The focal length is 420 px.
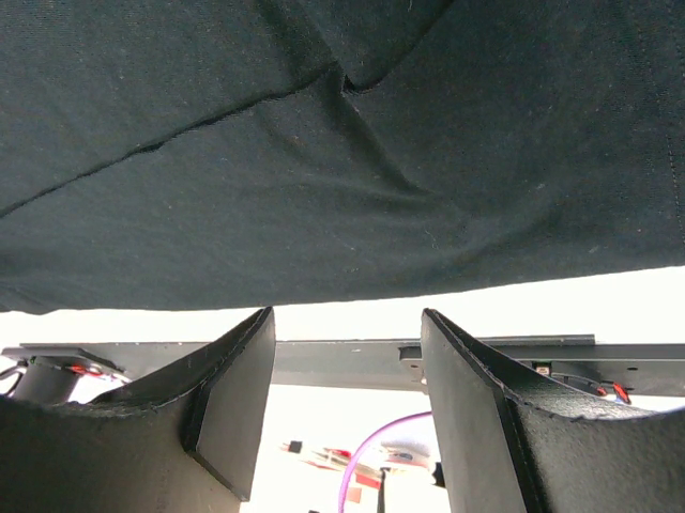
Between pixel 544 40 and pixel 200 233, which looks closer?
pixel 544 40

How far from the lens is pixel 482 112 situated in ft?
0.41

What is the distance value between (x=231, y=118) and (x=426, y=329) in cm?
9.8

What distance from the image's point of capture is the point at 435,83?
0.12 metres

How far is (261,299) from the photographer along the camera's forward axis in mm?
264

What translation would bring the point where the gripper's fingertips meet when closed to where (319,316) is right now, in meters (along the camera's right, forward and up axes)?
(-0.021, 0.148, -0.020)

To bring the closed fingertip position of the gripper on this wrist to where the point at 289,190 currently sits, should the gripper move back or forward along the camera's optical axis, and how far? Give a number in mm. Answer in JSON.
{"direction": "forward", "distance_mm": 25}

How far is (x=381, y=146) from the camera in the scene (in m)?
0.14

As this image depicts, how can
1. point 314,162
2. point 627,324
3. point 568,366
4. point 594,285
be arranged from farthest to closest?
point 568,366, point 627,324, point 594,285, point 314,162

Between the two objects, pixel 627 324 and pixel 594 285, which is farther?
pixel 627 324

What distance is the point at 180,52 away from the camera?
12.9 centimetres

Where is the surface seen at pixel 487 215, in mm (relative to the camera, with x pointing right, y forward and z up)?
(53, 165, 19)

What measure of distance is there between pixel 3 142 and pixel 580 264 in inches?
9.82

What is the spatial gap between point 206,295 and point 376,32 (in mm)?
215

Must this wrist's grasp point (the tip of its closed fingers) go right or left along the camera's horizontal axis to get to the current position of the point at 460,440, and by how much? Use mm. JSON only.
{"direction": "right", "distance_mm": 26}

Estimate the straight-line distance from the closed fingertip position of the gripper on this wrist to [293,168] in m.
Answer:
0.06

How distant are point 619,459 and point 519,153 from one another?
0.11m

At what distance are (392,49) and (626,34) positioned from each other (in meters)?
0.06

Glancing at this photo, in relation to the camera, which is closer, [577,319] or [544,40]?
[544,40]

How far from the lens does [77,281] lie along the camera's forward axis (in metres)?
0.30

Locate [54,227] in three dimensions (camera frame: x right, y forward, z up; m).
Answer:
(-0.171, 0.240, 0.021)

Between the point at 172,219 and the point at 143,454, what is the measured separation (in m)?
0.17

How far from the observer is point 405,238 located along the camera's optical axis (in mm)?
188

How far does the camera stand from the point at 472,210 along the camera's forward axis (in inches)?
6.42

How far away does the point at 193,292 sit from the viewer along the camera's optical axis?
0.27 metres

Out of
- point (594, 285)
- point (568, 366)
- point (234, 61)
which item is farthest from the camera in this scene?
point (568, 366)

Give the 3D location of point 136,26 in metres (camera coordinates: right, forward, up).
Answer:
(-0.064, 0.124, 0.071)
